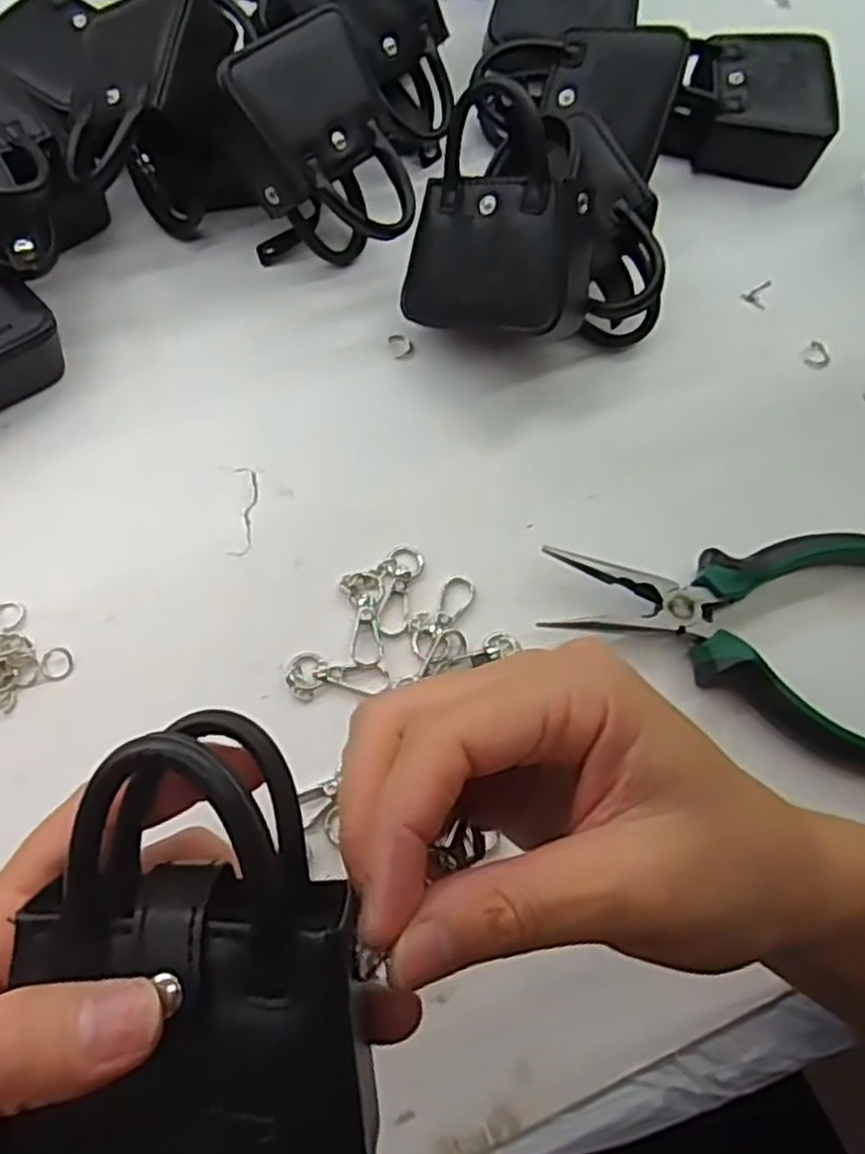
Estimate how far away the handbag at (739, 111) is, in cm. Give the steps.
Endpoints: (666, 122), (839, 122)
Actual span ≈ 9.3 cm
Apparent span = 839 − 666 = 173 px
Focal length ≈ 800 px
Distance from the camera = focal length × actual span ÷ apparent span = 800 × 9.3 ÷ 173 = 43.0 cm
